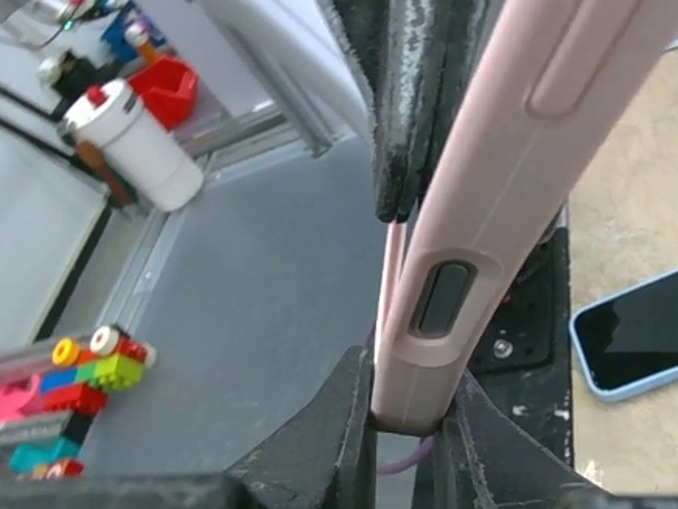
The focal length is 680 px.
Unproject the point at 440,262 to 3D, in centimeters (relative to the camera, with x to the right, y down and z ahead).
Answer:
(1.2, 0.1, 7.5)

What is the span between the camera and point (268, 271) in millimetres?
722

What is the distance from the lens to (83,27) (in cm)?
147.7

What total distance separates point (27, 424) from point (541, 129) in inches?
30.98

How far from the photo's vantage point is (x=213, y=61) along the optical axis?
1074mm

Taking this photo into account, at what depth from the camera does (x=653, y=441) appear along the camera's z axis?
1.271ft

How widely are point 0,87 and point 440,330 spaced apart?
7.044ft

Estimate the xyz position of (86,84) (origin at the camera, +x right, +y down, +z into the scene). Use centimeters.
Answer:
(-54.8, -37.1, 156.1)

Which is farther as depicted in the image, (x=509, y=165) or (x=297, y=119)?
(x=297, y=119)

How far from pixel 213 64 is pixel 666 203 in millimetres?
772

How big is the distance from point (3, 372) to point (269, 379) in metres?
0.435

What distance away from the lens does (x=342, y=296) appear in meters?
0.629

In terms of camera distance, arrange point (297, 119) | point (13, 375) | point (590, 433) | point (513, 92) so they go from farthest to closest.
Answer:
point (13, 375), point (297, 119), point (590, 433), point (513, 92)

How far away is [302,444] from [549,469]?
0.107ft

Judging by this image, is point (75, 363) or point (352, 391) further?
point (75, 363)

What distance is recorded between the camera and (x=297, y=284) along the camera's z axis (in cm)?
67.9

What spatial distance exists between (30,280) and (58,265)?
158 millimetres

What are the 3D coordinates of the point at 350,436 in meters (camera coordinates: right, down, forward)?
(0.002, 0.025, 0.094)

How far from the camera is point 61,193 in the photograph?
10.226 feet

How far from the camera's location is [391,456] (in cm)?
48.3

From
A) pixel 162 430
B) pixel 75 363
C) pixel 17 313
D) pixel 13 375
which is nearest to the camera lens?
pixel 162 430

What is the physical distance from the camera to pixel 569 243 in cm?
52.5
